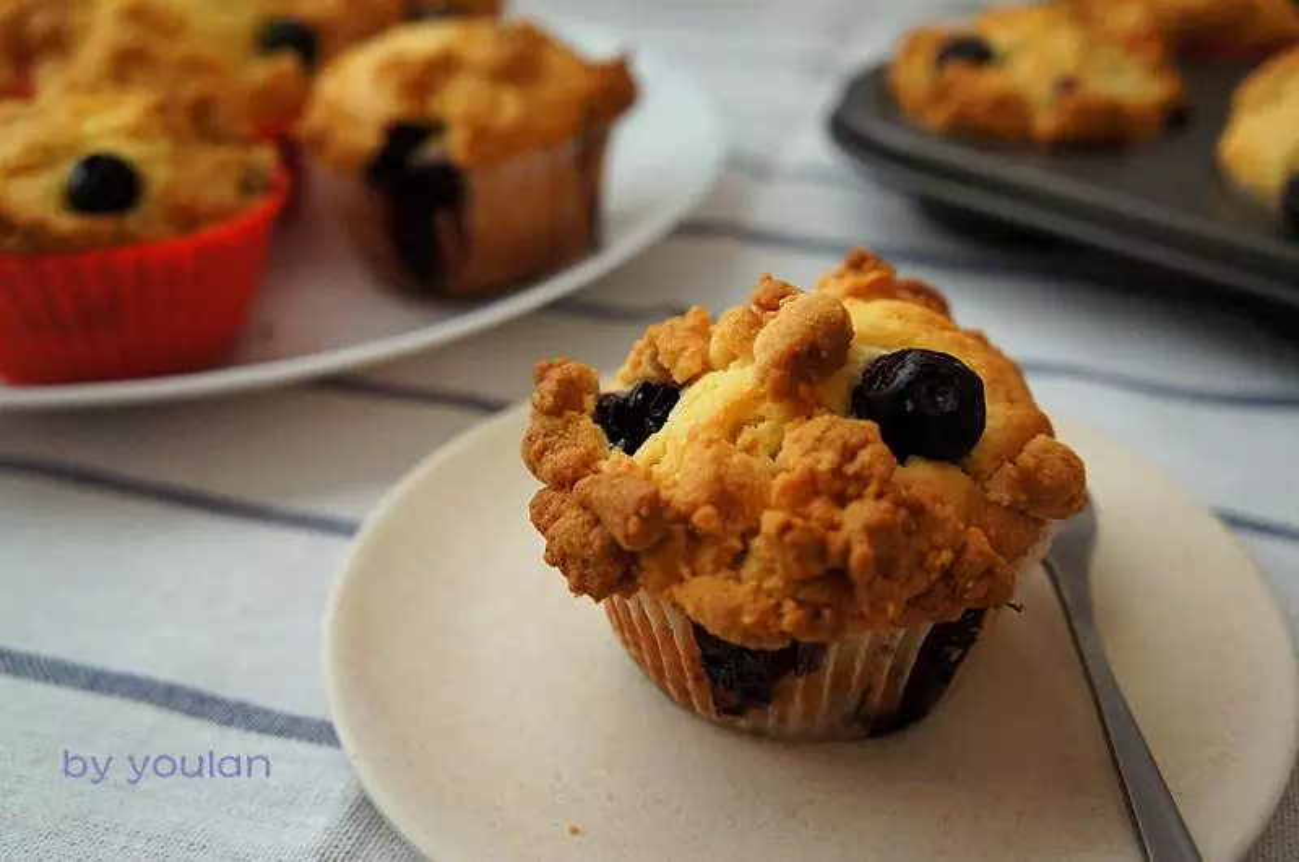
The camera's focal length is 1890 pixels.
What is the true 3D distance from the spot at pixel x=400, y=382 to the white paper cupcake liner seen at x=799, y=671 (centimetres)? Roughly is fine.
~14 cm
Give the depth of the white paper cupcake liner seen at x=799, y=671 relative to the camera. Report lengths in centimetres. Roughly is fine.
~27 cm
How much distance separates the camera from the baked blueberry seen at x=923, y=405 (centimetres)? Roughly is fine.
~26 cm
